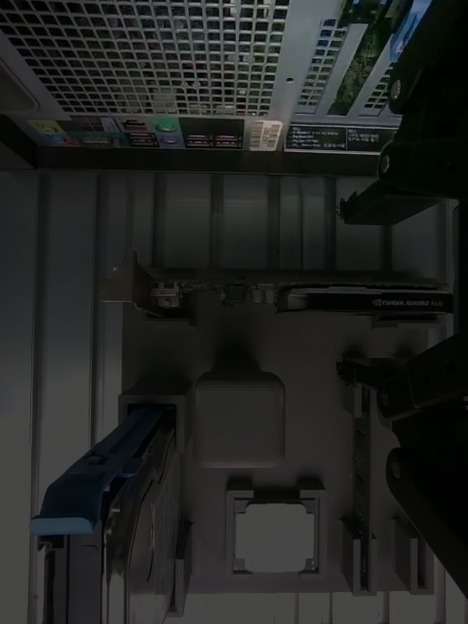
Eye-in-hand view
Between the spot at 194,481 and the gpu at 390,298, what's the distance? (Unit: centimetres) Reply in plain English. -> Looks like 17.2 centimetres.
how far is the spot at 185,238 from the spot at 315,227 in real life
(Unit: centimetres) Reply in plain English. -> About 9.0 centimetres apart.
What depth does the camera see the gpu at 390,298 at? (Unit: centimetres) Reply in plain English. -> The gpu at 390,298 sits about 18.7 centimetres away.
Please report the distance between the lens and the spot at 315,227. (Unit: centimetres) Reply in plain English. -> Its depth is about 26.7 centimetres.
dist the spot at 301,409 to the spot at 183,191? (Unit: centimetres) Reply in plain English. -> Roughly 16.9 centimetres in a straight line.
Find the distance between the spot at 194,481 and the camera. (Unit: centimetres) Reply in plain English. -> It's about 25.5 centimetres away.
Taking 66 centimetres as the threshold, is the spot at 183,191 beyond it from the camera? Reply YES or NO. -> NO
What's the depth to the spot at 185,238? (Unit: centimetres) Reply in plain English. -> It's roughly 26.4 centimetres from the lens.
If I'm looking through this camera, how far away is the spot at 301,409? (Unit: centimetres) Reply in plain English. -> 25.9 centimetres from the camera.
